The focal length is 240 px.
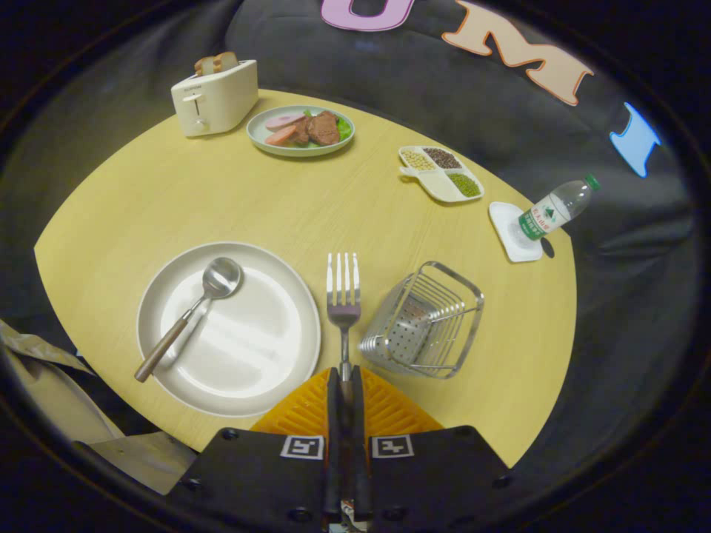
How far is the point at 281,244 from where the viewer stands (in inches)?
11.85

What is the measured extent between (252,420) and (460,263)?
369mm

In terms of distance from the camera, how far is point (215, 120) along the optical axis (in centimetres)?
31.7

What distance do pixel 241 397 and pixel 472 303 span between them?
1.075 feet

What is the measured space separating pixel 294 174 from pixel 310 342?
0.292 m

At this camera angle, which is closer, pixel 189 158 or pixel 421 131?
pixel 189 158

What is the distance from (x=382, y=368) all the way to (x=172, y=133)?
69.0cm

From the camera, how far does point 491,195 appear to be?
0.431 m

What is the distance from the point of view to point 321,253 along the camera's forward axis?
1.007ft

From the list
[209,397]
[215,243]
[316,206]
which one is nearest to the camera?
[209,397]

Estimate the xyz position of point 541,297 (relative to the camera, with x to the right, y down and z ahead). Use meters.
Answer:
(0.353, 0.062, 0.359)

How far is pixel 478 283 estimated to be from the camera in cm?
34.0

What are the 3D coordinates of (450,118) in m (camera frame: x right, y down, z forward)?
(0.233, -0.414, 0.451)

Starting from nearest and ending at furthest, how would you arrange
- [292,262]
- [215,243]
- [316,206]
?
[215,243], [292,262], [316,206]

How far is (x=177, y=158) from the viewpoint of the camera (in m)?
0.333

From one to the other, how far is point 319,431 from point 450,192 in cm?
42.8

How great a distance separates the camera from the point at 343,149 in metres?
0.402

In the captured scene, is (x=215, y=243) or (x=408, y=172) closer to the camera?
(x=215, y=243)

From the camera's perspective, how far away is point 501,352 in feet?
0.985

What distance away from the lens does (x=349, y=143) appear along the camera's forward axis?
1.358 feet

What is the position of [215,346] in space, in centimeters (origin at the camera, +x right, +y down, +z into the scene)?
(-15.2, 10.0, 22.0)

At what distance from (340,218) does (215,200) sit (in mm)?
194

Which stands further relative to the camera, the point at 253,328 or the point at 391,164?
the point at 391,164
